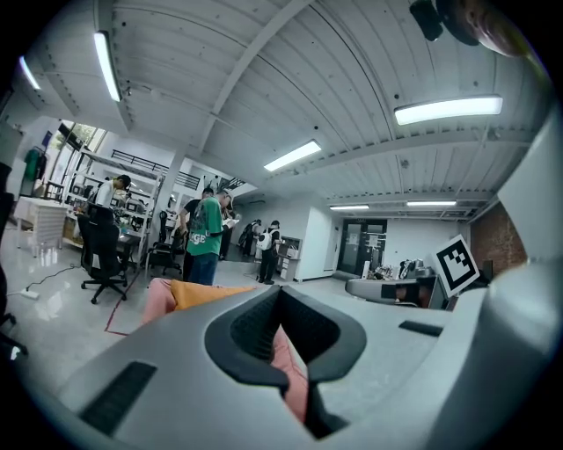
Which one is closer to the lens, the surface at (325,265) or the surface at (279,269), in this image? The surface at (279,269)
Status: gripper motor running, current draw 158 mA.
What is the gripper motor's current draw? The gripper motor's current draw is 158 mA.
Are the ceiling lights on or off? On
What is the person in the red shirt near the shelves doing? The shirt is green, not red, and the person is standing with their back to the camera.
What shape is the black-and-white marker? Square
